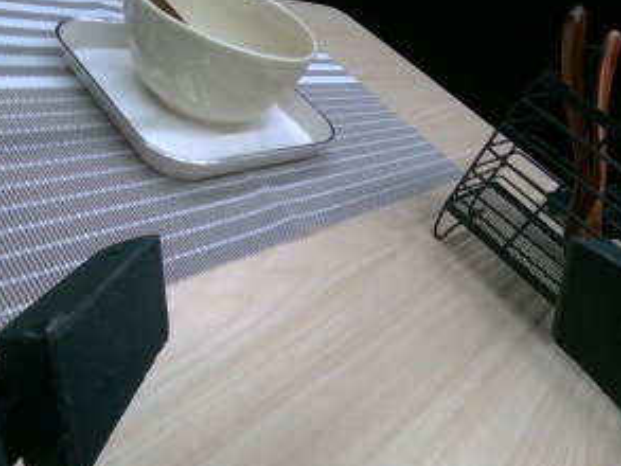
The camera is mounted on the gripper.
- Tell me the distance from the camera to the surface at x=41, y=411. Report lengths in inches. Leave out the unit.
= 2.4
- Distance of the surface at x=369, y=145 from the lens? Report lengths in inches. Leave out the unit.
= 15.2
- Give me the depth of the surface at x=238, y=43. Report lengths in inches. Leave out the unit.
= 13.0
